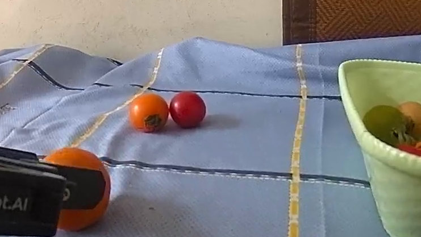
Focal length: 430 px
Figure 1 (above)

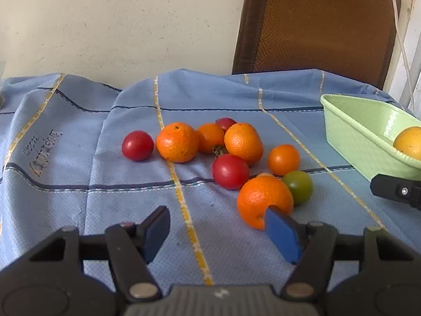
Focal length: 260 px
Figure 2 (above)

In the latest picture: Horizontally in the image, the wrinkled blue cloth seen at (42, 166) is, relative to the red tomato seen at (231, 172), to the left.
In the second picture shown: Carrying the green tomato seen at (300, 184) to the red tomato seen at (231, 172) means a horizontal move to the left in the frame.
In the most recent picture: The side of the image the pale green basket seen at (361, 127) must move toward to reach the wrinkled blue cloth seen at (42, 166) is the left.
